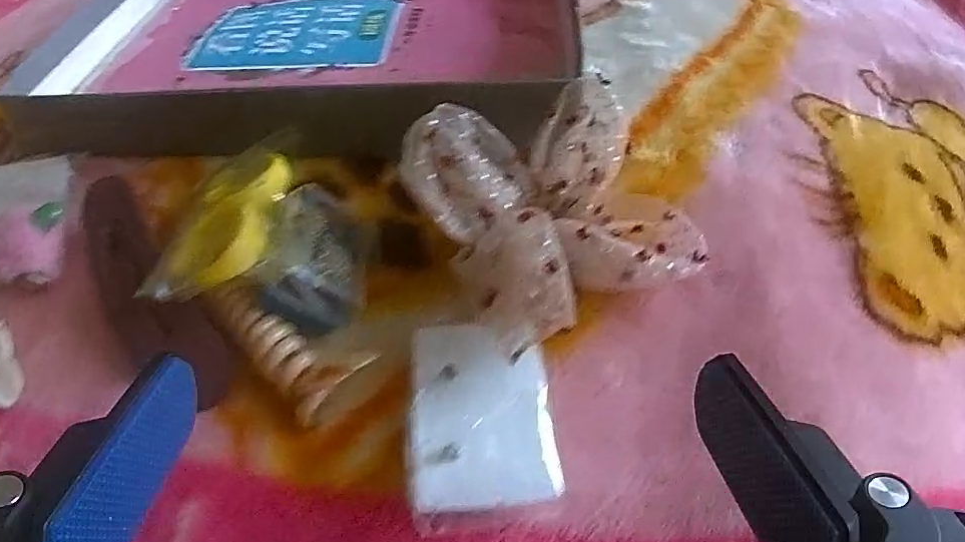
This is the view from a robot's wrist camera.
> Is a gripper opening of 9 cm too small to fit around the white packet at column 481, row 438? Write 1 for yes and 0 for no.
0
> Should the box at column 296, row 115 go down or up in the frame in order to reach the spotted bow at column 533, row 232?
Down
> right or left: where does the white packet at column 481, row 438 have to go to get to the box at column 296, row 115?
Left
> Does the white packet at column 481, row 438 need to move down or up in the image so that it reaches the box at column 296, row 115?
Up
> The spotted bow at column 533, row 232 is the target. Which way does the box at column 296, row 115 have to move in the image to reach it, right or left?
Right
